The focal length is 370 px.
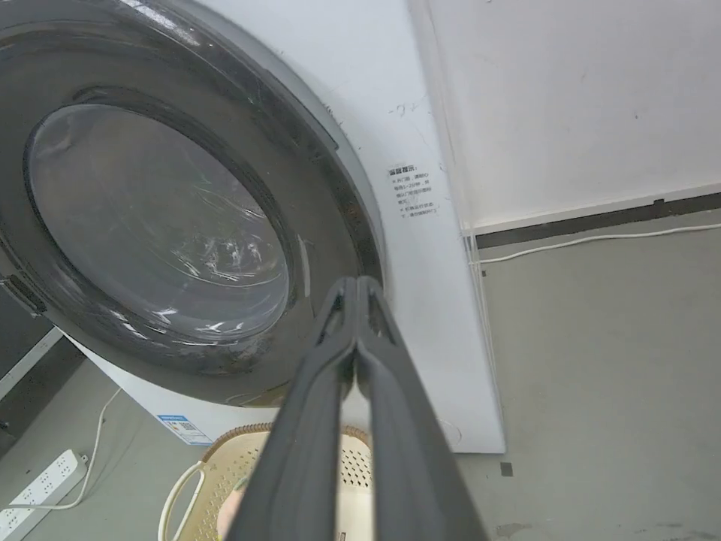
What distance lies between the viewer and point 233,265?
1.451 feet

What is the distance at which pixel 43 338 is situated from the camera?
1052 millimetres

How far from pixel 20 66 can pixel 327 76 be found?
9.43 inches

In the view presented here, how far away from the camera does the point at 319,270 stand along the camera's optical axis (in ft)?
1.045

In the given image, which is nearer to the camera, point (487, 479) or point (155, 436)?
point (487, 479)

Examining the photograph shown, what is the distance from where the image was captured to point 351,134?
0.903 ft

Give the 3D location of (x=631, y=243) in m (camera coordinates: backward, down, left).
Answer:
(-0.812, -0.060, -0.590)

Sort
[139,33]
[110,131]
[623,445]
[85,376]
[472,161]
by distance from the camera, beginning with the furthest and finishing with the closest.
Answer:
1. [85,376]
2. [472,161]
3. [623,445]
4. [110,131]
5. [139,33]

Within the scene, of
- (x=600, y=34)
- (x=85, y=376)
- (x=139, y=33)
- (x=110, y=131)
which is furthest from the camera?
(x=85, y=376)

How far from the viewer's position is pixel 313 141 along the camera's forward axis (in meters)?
0.241

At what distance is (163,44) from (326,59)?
104mm

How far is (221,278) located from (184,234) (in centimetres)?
7.1

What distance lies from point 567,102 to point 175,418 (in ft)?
3.126

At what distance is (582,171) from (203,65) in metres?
0.810

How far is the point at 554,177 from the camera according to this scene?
2.666 ft

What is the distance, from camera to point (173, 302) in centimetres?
49.5

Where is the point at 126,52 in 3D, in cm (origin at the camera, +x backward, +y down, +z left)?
(-23.3, -14.6, 15.6)

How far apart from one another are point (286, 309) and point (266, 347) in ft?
0.232

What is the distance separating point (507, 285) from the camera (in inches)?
33.24

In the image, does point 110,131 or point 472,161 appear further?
point 472,161

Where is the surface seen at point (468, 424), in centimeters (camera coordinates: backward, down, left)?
(-50.3, 20.8, -14.5)

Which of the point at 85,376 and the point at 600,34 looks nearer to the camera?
the point at 600,34

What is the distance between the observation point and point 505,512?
0.511 meters
